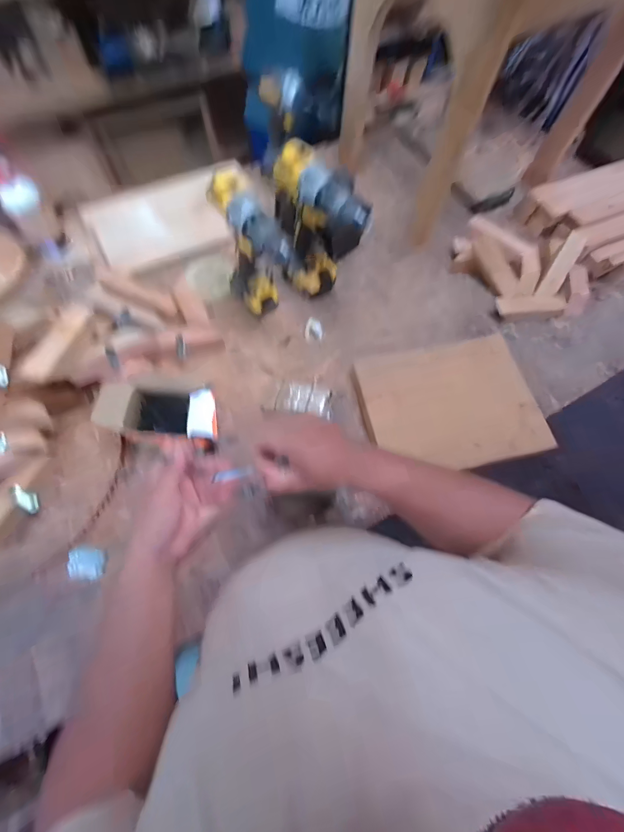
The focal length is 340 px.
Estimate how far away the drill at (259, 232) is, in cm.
66.3
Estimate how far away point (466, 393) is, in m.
0.660
